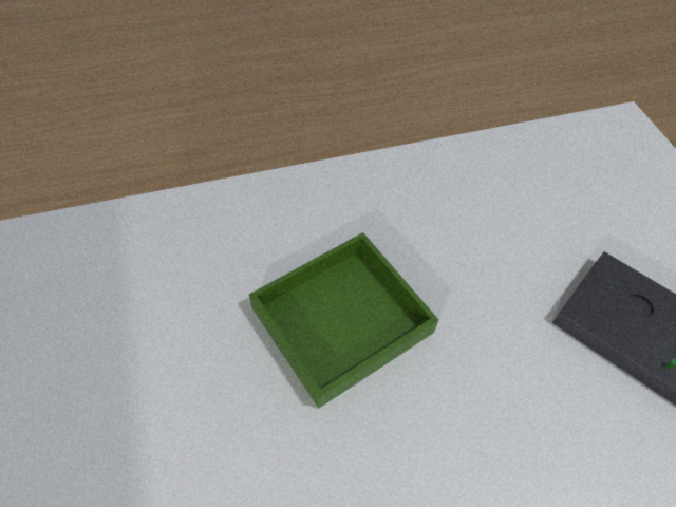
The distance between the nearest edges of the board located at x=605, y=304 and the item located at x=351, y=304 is 0.115 m.
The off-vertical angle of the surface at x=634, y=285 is 90 degrees.
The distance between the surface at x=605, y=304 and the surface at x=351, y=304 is 0.238 m.
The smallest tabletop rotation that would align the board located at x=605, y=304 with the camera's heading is 51 degrees.
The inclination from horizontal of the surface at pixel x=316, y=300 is 0 degrees.
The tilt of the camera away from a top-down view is 34 degrees.
